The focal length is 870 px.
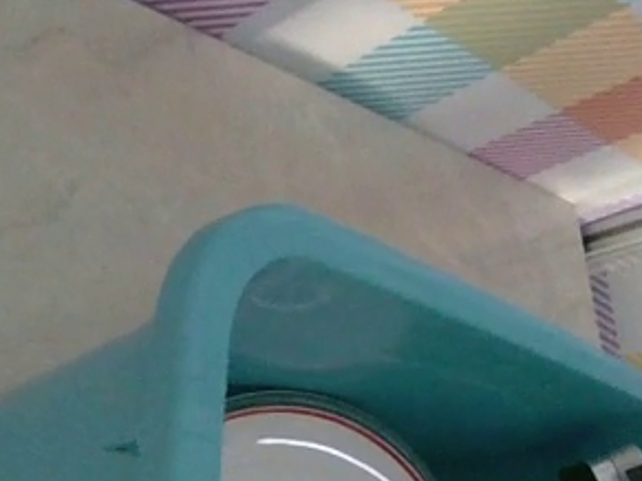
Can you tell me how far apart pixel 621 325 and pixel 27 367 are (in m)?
0.675

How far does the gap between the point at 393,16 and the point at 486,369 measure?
11.28 inches

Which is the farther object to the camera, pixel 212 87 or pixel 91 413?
pixel 212 87

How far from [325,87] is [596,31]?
0.569ft

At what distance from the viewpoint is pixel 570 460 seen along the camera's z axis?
419 millimetres

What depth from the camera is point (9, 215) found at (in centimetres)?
37.0

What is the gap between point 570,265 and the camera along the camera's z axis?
0.818 m

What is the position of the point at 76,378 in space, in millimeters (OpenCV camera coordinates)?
(-69, 39, 238)

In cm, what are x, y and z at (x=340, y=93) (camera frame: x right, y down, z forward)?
(1.2, -10.0, 60.9)

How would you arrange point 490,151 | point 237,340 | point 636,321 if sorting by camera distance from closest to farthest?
point 237,340 < point 490,151 < point 636,321

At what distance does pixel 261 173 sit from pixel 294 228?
295 mm

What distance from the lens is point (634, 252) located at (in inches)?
34.68

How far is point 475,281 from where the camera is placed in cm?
67.4

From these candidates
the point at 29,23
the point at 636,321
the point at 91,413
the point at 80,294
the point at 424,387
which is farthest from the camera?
the point at 636,321

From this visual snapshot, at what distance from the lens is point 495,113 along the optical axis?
67.2cm

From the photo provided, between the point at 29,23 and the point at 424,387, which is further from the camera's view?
the point at 29,23

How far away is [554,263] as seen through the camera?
793 mm

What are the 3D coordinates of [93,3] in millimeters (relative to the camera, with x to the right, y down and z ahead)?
(-118, -123, 447)

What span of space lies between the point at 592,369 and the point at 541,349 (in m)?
0.038

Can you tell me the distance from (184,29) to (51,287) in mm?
190

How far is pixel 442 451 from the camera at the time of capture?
1.428 feet

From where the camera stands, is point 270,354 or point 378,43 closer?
point 270,354

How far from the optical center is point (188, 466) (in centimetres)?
17.5
